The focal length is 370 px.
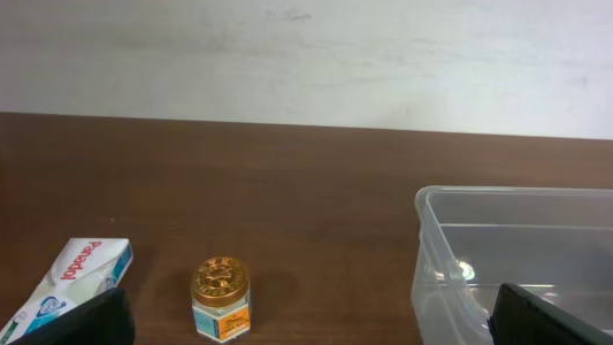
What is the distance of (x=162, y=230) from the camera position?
38.3 cm

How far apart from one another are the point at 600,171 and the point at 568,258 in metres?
0.303

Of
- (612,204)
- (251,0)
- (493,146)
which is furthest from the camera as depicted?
(493,146)

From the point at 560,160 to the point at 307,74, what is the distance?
407 mm

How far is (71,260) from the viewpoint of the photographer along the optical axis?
0.297 meters

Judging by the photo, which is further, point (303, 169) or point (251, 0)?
point (251, 0)

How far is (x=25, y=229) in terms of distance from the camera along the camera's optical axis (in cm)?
38.0

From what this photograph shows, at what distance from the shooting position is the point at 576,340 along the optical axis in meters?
0.065

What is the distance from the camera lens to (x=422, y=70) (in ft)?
1.904

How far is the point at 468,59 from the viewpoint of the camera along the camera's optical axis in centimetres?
56.9

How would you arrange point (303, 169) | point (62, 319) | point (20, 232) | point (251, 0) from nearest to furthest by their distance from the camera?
point (62, 319) < point (20, 232) < point (303, 169) < point (251, 0)

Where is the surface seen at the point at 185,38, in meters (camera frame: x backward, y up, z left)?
(-0.576, 0.205, 0.185)

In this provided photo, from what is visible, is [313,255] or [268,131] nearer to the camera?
[313,255]

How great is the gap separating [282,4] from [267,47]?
2.64 inches

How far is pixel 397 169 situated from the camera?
0.508m

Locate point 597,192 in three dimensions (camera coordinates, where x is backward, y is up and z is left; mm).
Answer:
(-280, -16, -226)

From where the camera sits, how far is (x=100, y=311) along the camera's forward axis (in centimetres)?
8.3

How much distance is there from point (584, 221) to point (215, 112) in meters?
0.527

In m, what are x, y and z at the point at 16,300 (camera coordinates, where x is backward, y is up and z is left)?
(-0.303, -0.103, 0.233)

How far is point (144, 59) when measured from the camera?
59.4cm

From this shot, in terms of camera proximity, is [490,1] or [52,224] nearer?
[52,224]

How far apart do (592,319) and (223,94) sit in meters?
0.549

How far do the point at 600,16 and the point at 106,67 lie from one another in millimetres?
756
